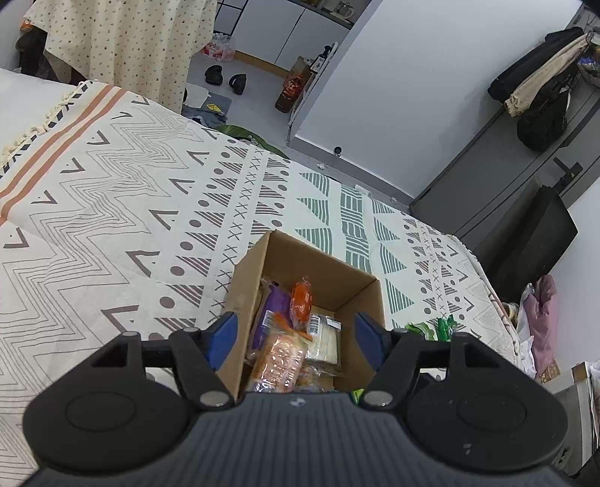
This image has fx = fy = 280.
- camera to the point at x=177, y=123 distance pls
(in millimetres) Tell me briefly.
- Estimated at 484 mm.
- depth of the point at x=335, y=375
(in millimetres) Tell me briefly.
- About 310 mm from the camera.
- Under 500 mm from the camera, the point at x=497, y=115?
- no
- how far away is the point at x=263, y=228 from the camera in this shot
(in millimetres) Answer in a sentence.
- I'd estimate 433 mm.
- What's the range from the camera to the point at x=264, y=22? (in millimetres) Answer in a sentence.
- The depth is 1801 mm.
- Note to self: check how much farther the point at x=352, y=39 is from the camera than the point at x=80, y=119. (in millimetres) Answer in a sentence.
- The point at x=352, y=39 sits 686 mm further back.
